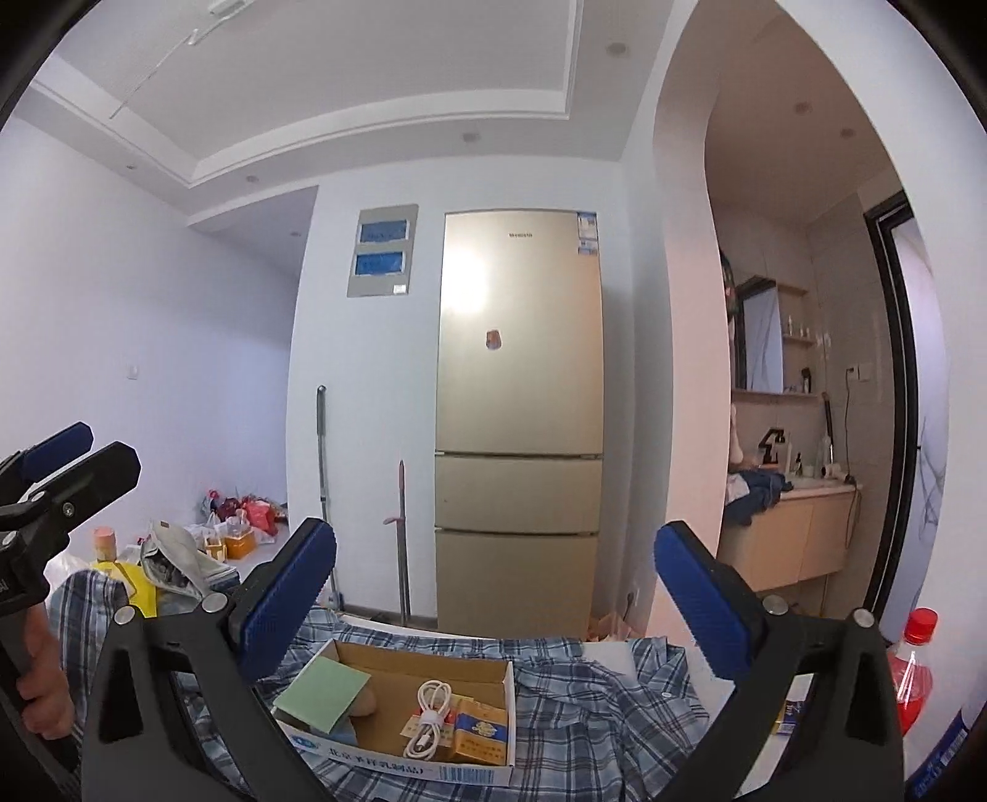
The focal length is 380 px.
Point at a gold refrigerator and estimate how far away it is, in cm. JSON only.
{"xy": [519, 405], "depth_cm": 115.1}
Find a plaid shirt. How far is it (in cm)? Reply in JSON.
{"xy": [584, 702], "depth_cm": 34.1}
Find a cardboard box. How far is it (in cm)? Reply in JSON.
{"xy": [395, 672], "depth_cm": 39.9}
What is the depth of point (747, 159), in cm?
119.0
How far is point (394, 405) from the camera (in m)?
1.712
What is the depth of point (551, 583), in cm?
112.1
